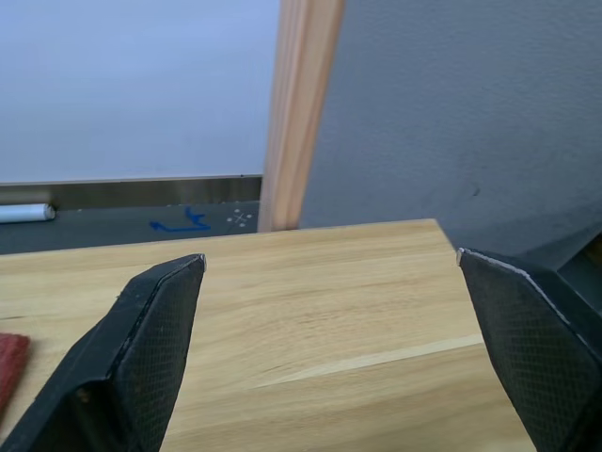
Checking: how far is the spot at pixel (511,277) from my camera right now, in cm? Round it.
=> 8
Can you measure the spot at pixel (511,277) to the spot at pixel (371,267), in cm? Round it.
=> 17
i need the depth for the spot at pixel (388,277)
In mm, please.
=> 251
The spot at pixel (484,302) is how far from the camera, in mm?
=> 92
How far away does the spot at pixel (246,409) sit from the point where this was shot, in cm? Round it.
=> 18
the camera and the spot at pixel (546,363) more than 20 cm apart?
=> no
